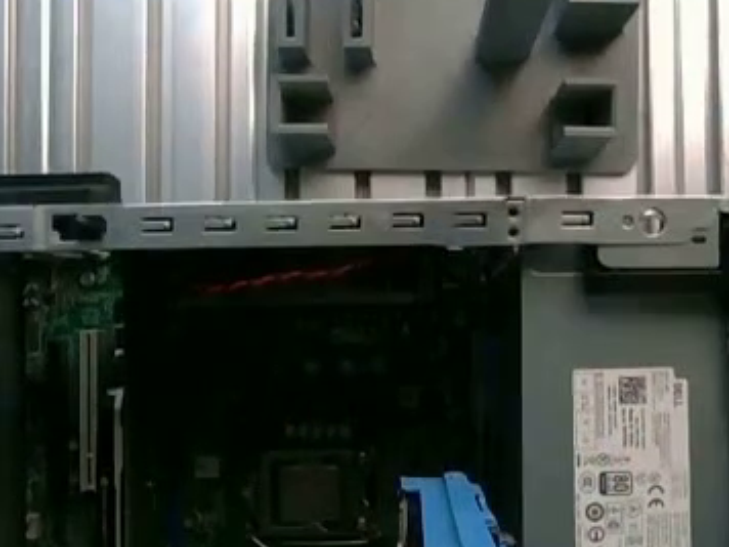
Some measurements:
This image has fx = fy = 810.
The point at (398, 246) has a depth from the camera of 29.0 centimetres.
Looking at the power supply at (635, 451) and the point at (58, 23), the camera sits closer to the power supply at (635, 451).
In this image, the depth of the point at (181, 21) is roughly 47.5 centimetres.
